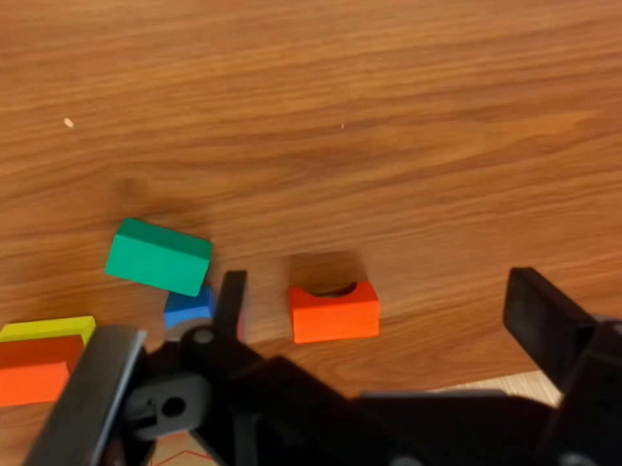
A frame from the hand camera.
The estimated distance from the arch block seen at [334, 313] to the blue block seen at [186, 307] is 100 millimeters.
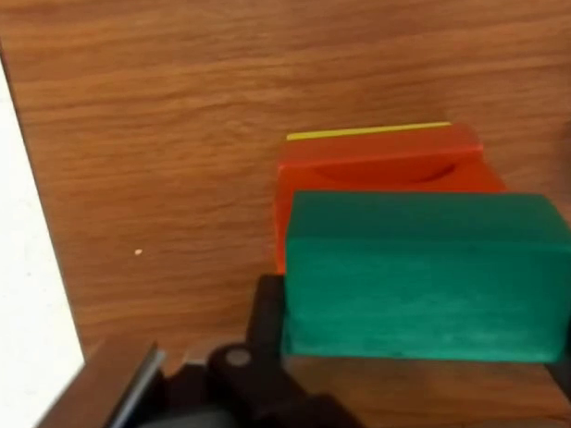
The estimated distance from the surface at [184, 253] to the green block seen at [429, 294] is 152 millimeters.
